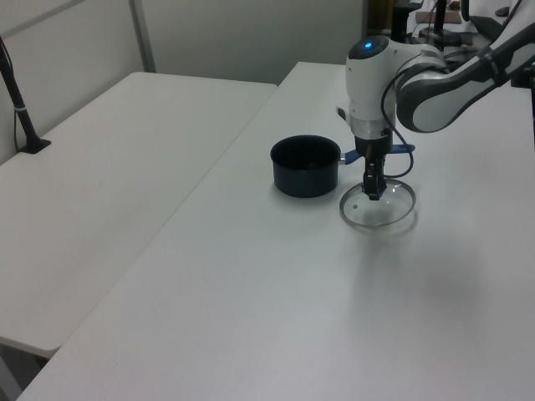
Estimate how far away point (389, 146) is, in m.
1.011
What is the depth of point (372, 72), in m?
0.871
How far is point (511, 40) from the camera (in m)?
0.769
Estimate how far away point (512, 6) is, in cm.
79.2
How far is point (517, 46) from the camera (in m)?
0.768
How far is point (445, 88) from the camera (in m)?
0.806
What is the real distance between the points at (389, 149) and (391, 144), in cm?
1.1
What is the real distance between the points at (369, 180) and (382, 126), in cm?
12.1
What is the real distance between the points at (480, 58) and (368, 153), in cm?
28.6
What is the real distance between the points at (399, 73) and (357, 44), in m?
0.088
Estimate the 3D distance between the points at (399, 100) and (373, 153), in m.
0.175
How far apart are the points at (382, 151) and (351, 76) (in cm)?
18.2
